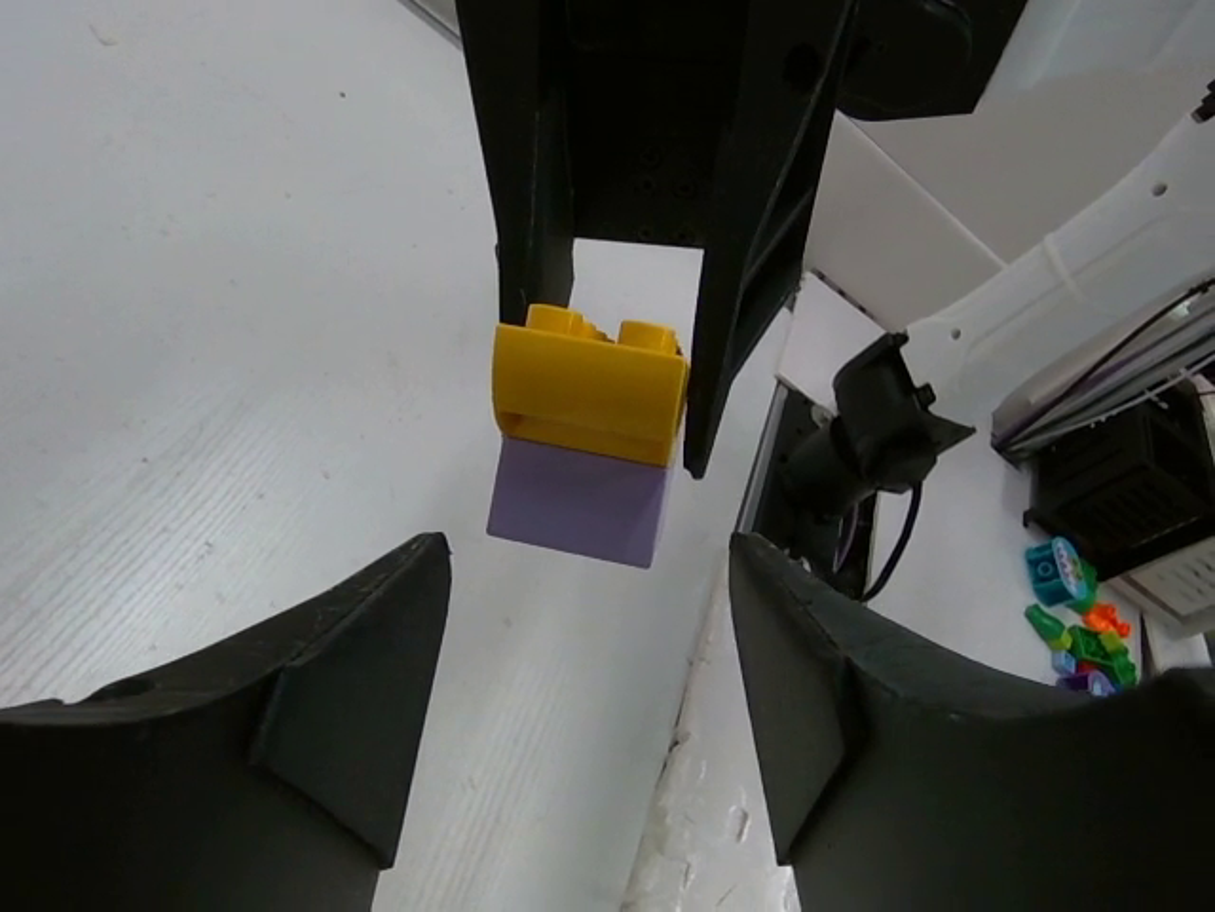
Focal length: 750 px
Please tell me the depth of the purple lego near [579, 504] as seen from the camera.
A. 21.3 cm
B. 13.5 cm
Answer: B
The length of the purple lego near [579, 504] is what?
A. 15.5 cm
B. 5.2 cm
C. 3.0 cm
D. 9.0 cm
Answer: C
